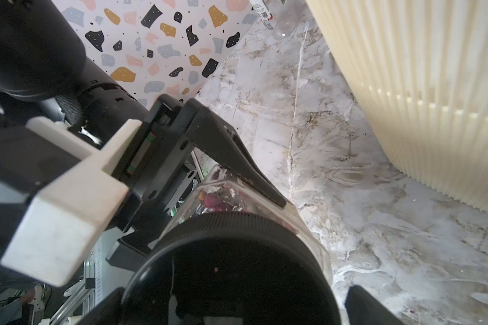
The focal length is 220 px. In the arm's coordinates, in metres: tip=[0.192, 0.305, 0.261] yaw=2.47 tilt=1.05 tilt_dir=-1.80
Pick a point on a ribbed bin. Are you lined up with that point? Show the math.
Ribbed bin: at (445, 49)
Going straight down, the gripper lands at: (240, 298)
Gap right in the picture ≈ 0.091 m
Gap up in the picture ≈ 0.076 m
Picture right, in the arm's axes = (cos(yaw), sin(yaw)) = (cos(2.47), sin(2.47)) = (-0.783, 0.622)
Picture up, in the arm's axes = (-sin(yaw), cos(yaw)) = (-0.622, -0.783)
Move = gap right × picture right + gap up × picture up = 0.091 × (-0.783, 0.622) + 0.076 × (-0.622, -0.783) = (-0.119, -0.003) m
Target = tip + move = (0.192, 0.305) + (-0.119, -0.003) = (0.073, 0.302) m
Distance to move = √((-0.119)² + (-0.003)²) = 0.119 m
Lined up (within 0.02 m)? 0.119 ≥ 0.02, so no
